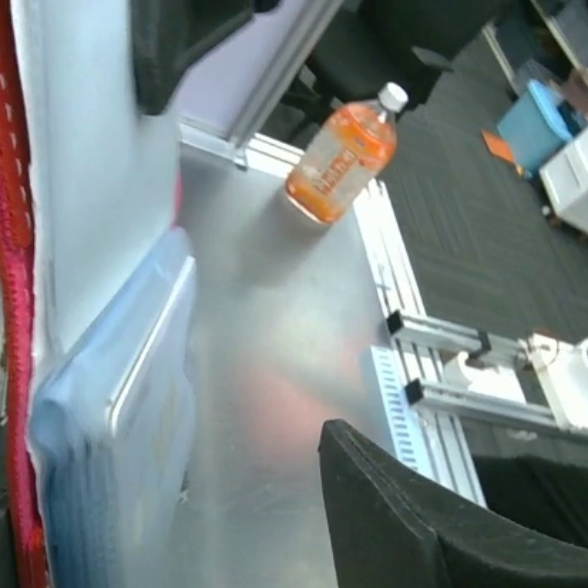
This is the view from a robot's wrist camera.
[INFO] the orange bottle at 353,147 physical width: 97 millimetres.
